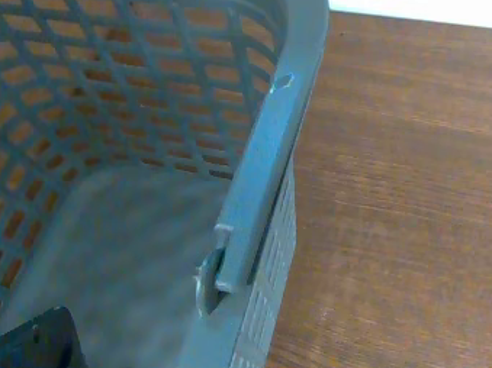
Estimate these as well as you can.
Along the gripper's axis, how far is the grey plastic lattice basket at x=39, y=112 ahead of the jaws? A rough figure will do. Tell me briefly. Answer: 12 inches in the pointing direction.
Do I correct left or right to get aligned with the grey plastic lattice basket? Tell me briefly. Answer: Left, as far as I can tell.
